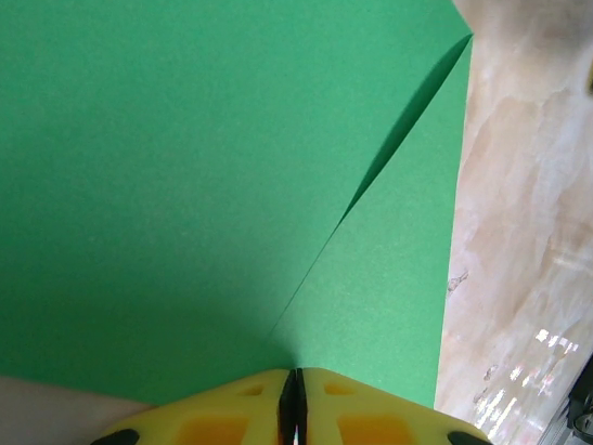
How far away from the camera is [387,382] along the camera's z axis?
12.1 centimetres

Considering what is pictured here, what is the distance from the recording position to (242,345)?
8.1 centimetres

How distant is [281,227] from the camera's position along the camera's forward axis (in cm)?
7.9

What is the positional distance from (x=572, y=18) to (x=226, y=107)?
125 millimetres

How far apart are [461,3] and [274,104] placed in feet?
0.180

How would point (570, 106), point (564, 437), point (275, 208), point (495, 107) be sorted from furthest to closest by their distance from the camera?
point (564, 437) → point (570, 106) → point (495, 107) → point (275, 208)

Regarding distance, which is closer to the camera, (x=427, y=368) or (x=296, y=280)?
(x=296, y=280)

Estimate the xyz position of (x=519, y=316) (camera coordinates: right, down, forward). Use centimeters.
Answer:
(9.6, 4.0, 18.2)

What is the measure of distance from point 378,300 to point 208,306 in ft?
0.160

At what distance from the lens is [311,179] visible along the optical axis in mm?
81

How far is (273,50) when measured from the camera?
68 millimetres

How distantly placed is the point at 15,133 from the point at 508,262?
156mm

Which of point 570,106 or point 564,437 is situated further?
point 564,437

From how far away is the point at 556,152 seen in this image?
0.509 feet

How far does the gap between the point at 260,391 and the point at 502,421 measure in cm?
18.7

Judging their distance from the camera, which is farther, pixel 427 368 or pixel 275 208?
pixel 427 368

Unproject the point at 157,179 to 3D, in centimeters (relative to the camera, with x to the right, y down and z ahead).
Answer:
(-2.0, -0.6, 6.1)

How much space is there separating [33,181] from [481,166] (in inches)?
4.37

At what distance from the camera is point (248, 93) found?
67 millimetres

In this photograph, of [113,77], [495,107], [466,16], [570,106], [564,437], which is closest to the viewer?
[113,77]

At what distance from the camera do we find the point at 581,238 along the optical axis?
0.684 ft

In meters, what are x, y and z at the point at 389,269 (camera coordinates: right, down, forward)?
(0.023, 0.011, 0.105)

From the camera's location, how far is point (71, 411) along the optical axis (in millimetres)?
62
